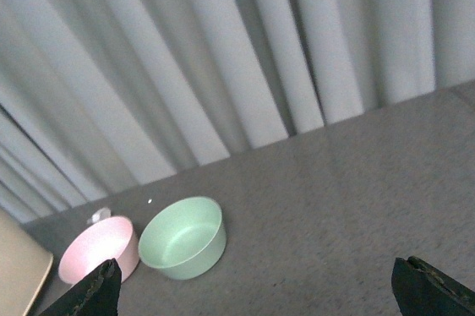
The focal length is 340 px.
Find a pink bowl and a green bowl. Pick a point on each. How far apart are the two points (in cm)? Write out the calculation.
Pink bowl: pixel (111, 239), depth ≈ 52.2 cm
Green bowl: pixel (183, 241), depth ≈ 47.9 cm
Offset across the image ≈ 11.8 cm
Depth offset = 52.2 - 47.9 = 4.3 cm
Total distance = sqrt(offset across the image^2 + depth offset^2) = sqrt(11.8^2 + 4.3^2) = 12.6 cm
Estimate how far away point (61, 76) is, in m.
0.531
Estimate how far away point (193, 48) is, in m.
0.512
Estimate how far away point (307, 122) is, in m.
0.569
